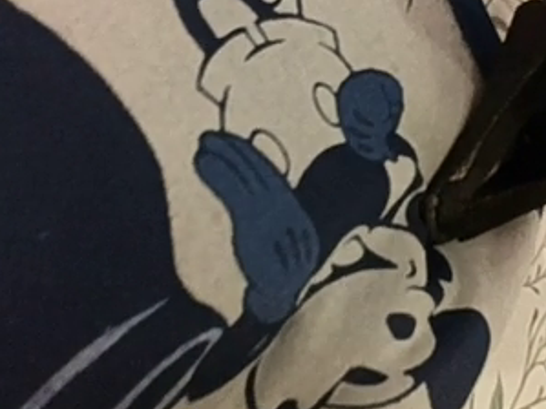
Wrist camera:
estimated depth of the point at 393,110 - 14.1 centimetres.
estimated depth of the point at 453,241 - 16.2 centimetres.
estimated depth of the point at 430,234 - 14.9 centimetres.
estimated depth of the point at 327,101 - 12.6 centimetres.
estimated depth of the point at 543,55 - 15.7 centimetres.
estimated depth of the point at 539,201 - 18.5 centimetres.
